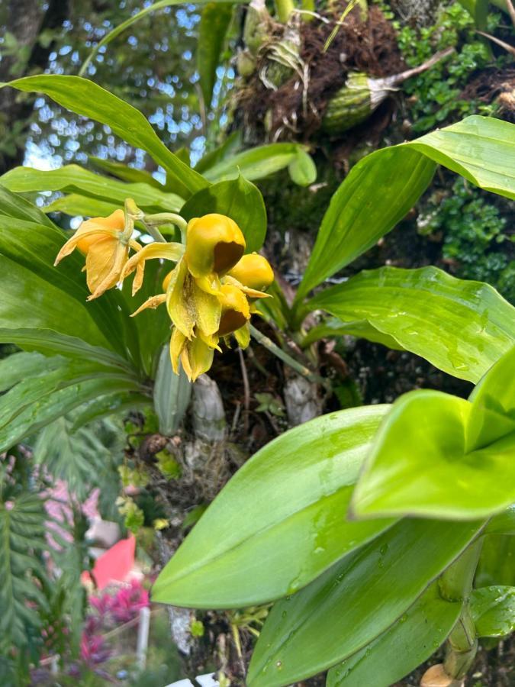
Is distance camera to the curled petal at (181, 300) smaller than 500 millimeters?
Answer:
Yes.
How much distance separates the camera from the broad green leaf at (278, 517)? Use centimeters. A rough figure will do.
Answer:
35 centimeters.
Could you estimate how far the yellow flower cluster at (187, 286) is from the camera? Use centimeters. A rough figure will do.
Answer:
41 centimeters.
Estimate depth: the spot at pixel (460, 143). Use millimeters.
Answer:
417 millimeters.
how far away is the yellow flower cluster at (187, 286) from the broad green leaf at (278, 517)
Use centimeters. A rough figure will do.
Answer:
13 centimeters.
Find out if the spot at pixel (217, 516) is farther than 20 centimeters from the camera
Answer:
Yes.
